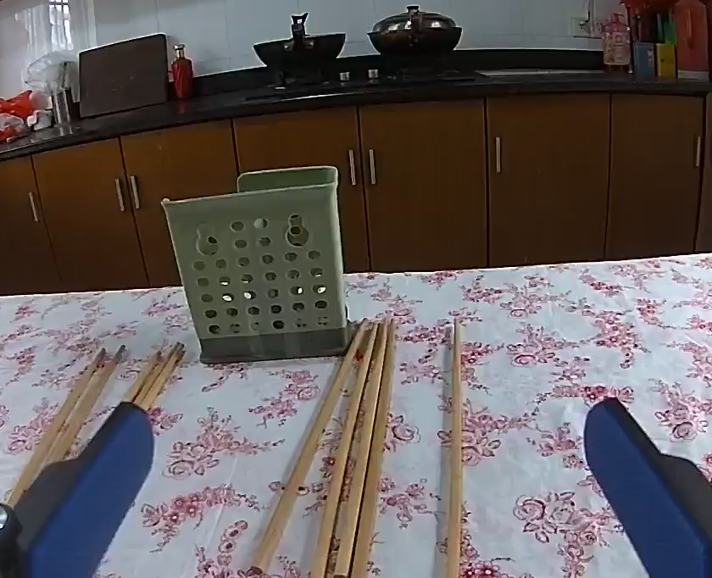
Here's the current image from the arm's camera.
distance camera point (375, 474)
~30 centimetres
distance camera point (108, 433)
~10 centimetres
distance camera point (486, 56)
~188 centimetres
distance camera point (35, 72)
~182 centimetres
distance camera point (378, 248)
~164 centimetres
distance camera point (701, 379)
~33 centimetres
